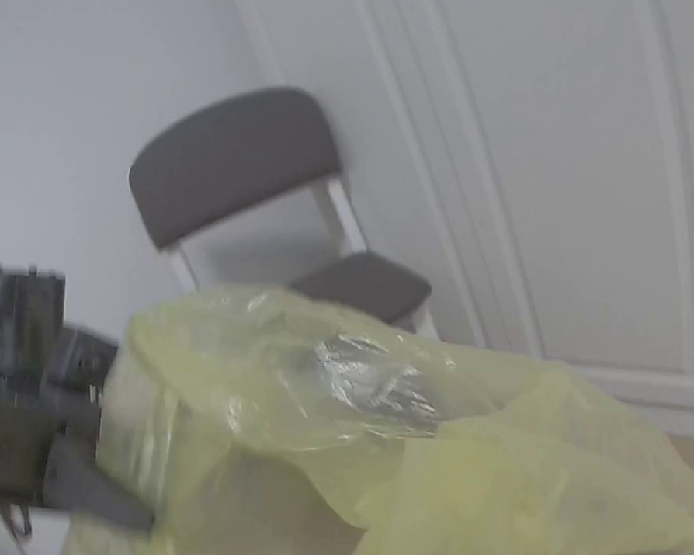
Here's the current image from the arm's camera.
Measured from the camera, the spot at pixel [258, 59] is 85.5 cm away.
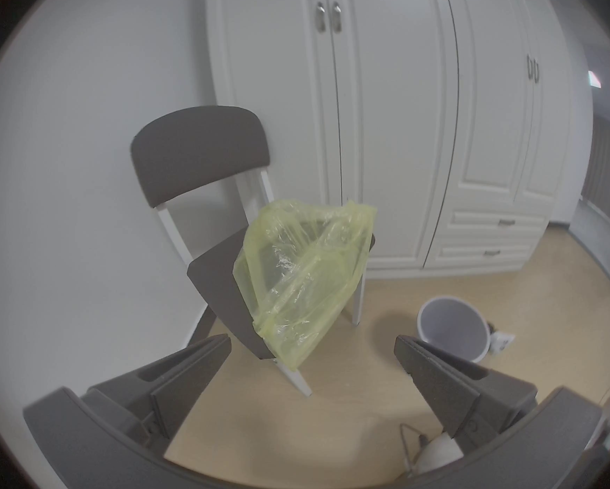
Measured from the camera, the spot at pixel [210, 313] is 76.9 cm away.
